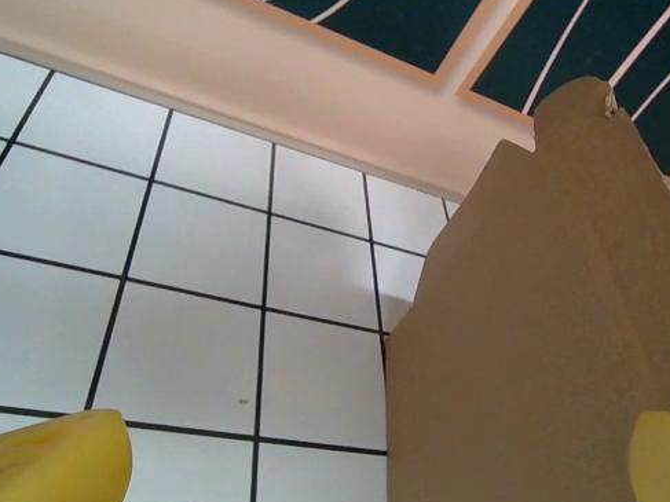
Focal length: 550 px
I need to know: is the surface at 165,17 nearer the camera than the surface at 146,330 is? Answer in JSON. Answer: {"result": false}
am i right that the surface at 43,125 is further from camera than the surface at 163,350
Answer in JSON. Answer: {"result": true}
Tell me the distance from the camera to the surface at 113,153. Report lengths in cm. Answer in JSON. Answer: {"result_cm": 44.8}
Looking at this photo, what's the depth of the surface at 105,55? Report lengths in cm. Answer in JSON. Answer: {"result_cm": 50.6}
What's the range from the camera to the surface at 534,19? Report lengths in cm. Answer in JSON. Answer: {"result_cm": 49.6}
